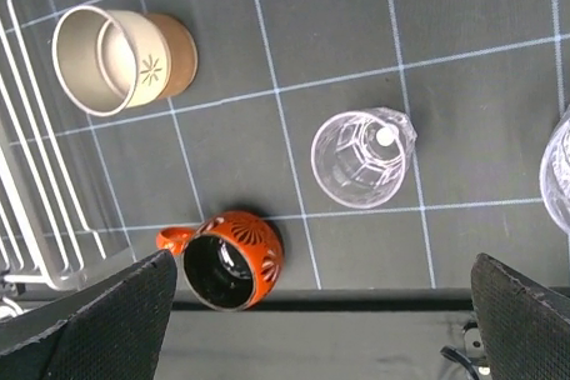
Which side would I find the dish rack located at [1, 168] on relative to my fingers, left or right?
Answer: Easy: left.
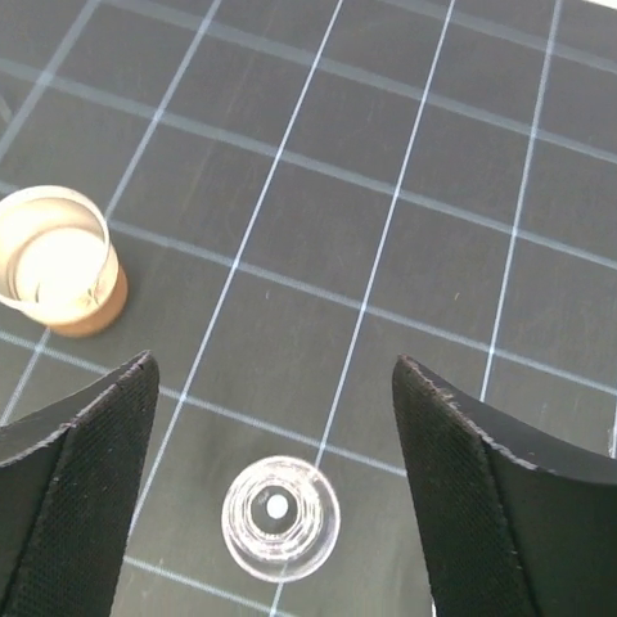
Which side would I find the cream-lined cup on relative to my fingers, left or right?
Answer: Easy: left.
